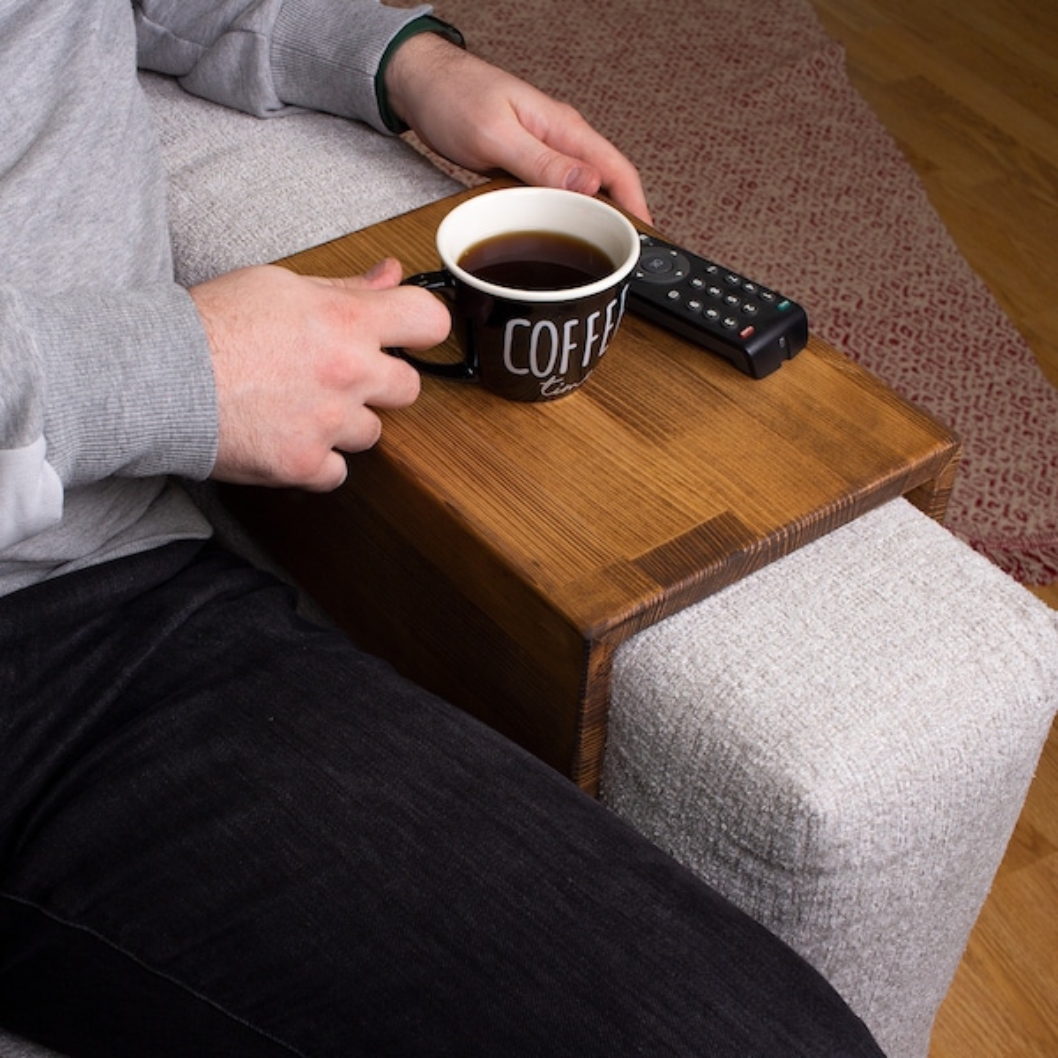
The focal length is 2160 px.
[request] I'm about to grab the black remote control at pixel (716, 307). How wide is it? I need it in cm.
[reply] 3.9 cm
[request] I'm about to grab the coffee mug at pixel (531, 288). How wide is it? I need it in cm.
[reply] 9.3 cm
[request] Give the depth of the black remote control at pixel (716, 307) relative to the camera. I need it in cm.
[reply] 104.2 cm
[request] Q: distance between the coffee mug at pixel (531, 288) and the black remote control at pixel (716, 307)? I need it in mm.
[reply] 98 mm
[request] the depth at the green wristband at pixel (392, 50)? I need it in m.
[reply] 1.192 m
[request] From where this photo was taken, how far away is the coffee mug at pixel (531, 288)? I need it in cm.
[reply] 100.2 cm
